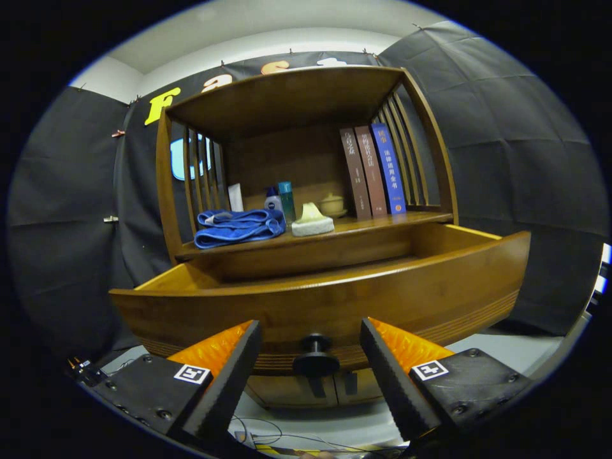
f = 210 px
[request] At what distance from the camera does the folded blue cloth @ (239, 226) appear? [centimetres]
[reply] ~39.7 cm
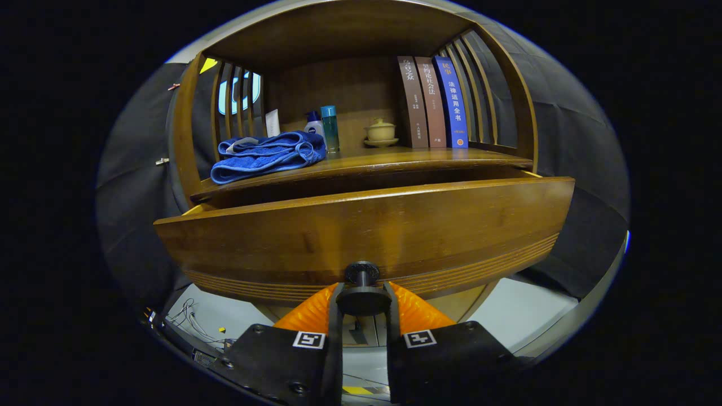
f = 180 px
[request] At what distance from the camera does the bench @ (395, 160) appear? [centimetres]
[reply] ~20.6 cm
